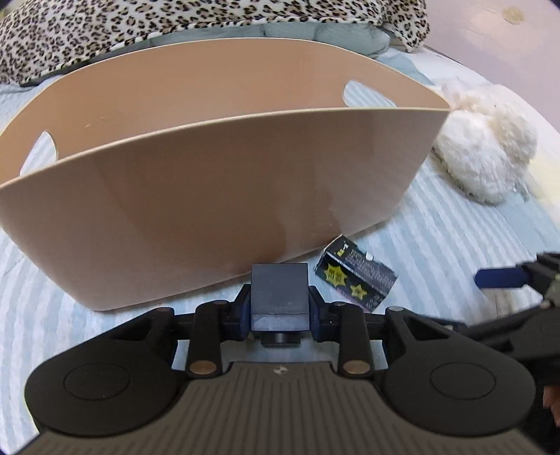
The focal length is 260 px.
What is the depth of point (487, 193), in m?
0.260
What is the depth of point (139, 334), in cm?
7.9
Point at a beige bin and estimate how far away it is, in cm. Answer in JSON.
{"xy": [224, 182], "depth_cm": 9.6}
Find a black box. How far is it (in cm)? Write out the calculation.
Position in the image: (279, 298)
Endpoints: (278, 263), (280, 345)
Span in pixels = sqrt((280 - 278)**2 + (345 - 263)**2) = 82 px
Physical span ~ 4.4 cm
Depth = focal length * physical span / span in pixels = 260 * 4.4 / 82 = 14.0 cm
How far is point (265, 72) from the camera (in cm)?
25.4
